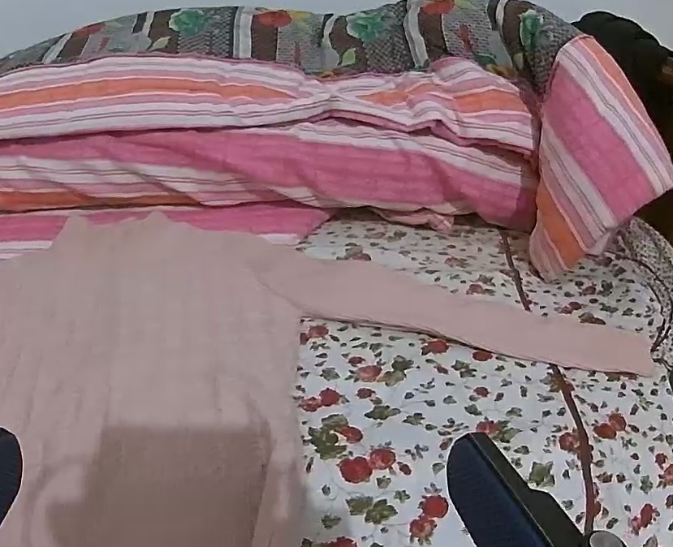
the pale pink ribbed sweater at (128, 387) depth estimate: 37.3 cm
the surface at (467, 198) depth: 67.7 cm
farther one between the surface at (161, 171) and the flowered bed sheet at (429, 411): the surface at (161, 171)
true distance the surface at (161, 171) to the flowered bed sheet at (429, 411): 45.4 cm
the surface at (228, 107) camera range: 61.6 cm
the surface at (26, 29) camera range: 72.5 cm
